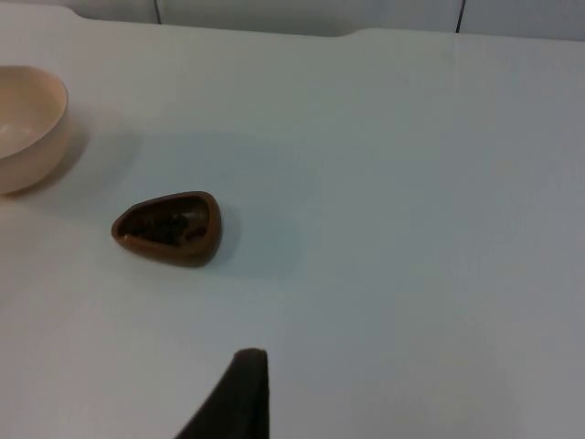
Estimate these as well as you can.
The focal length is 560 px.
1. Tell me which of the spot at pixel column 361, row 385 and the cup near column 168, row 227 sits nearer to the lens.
the spot at pixel column 361, row 385
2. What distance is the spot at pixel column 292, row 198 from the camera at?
53.3 centimetres
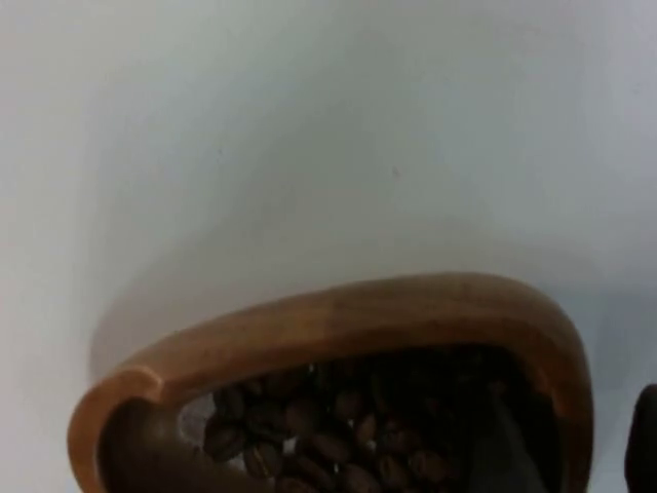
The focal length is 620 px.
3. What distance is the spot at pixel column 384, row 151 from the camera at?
12.5 centimetres
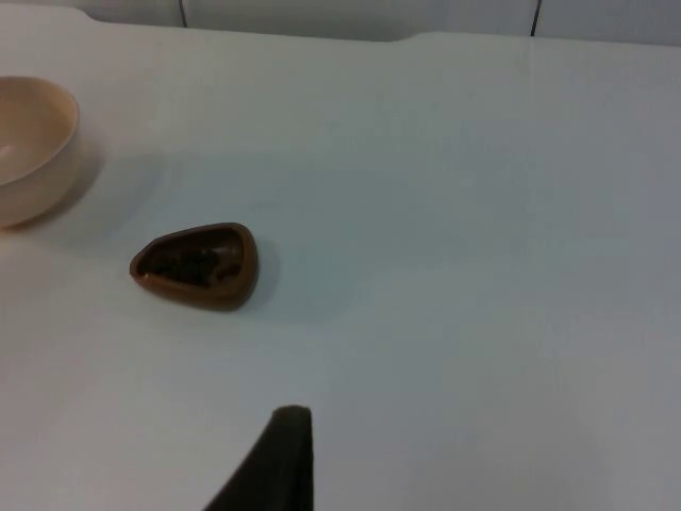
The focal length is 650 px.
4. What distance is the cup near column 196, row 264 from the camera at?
50.1 centimetres
